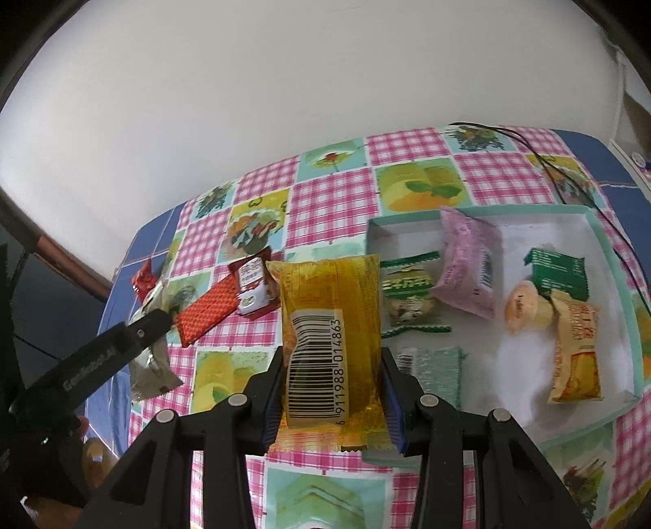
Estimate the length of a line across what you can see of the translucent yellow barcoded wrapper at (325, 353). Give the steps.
Real size ≈ 4.0 cm
Endpoints: (284, 355), (379, 351)
Size in pixels = sqrt((379 - 284)^2 + (355 - 351)^2) = 95 px
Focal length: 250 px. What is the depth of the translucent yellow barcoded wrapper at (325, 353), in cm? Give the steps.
Depth = focal length * real size / size in pixels = 250 * 4.0 / 95 = 10.5 cm
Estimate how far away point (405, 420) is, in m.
0.067
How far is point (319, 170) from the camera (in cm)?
36.5
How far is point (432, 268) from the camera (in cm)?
21.7
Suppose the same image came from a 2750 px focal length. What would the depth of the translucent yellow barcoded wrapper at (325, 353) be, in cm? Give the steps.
Depth = focal length * real size / size in pixels = 2750 * 4.0 / 95 = 115.8 cm
